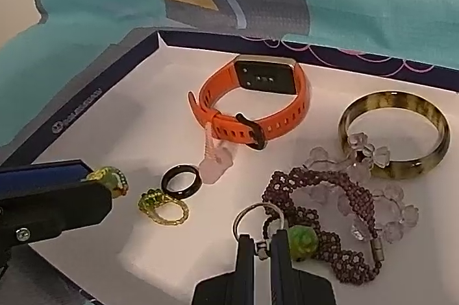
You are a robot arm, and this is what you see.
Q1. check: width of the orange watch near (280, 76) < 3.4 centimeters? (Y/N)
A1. N

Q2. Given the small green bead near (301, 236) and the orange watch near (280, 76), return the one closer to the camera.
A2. the small green bead

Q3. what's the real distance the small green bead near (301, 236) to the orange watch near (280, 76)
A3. around 11.2 centimeters

